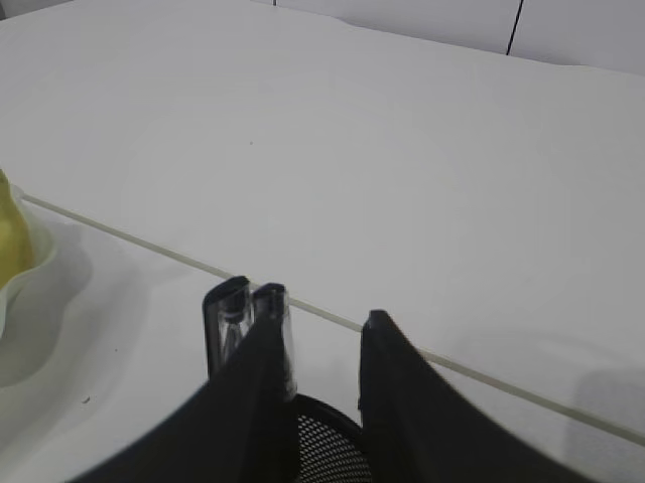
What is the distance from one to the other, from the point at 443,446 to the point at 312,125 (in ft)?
1.576

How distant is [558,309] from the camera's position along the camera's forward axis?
33.1 cm

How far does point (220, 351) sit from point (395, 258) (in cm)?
24.4

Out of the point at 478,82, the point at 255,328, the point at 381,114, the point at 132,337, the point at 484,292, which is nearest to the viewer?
the point at 255,328

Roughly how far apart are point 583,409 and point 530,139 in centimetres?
32.1

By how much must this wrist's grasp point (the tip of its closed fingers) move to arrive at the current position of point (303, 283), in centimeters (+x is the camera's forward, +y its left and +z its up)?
(21.9, 1.3, -1.7)

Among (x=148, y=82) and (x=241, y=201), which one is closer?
(x=241, y=201)

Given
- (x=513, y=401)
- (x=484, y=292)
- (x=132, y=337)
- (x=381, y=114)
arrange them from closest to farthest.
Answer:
1. (x=513, y=401)
2. (x=132, y=337)
3. (x=484, y=292)
4. (x=381, y=114)

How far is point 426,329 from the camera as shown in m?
0.312

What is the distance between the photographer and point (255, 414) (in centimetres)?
7.6

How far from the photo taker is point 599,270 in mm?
363

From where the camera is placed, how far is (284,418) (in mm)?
113

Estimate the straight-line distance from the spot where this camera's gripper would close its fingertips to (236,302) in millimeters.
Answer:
25

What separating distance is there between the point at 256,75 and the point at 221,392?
23.23 inches

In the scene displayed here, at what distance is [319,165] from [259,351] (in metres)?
0.377

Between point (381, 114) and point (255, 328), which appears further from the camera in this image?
point (381, 114)

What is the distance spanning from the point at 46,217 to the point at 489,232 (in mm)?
345

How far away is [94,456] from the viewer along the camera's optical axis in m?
0.240

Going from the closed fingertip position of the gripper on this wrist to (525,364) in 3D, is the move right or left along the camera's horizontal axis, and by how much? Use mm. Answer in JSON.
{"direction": "right", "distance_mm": 120}

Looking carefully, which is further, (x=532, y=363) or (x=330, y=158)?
(x=330, y=158)

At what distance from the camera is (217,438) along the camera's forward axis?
0.227 ft

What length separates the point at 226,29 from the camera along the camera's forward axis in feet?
2.512

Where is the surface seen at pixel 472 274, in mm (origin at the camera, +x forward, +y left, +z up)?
(354, -106, -37)

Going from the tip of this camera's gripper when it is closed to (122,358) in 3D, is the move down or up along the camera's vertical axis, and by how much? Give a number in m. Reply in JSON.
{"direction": "down", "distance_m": 0.053}

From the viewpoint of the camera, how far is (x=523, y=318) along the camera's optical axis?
323 millimetres

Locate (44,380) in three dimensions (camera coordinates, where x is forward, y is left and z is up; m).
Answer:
(0.271, 0.152, -0.086)

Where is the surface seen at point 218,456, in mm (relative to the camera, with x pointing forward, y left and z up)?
(64, 14, -30)
